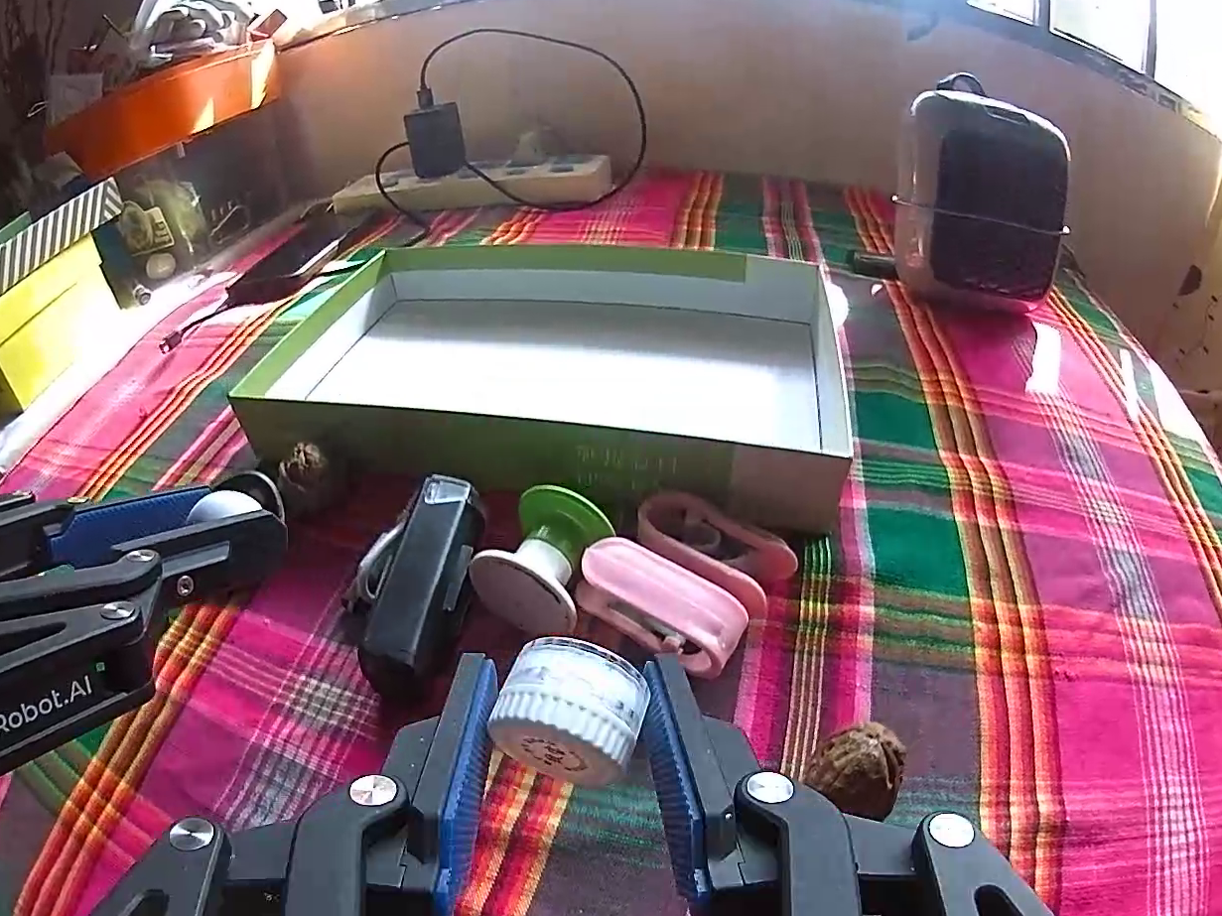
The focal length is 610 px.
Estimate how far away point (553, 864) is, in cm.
13.3
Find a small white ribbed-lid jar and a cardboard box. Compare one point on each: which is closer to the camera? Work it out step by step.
Small white ribbed-lid jar: pixel (569, 707), depth ≈ 10.0 cm
Cardboard box: pixel (613, 375), depth ≈ 26.5 cm
Comparison: 10.0 < 26.5
Closer: small white ribbed-lid jar
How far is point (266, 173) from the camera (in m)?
0.55
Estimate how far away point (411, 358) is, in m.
0.29
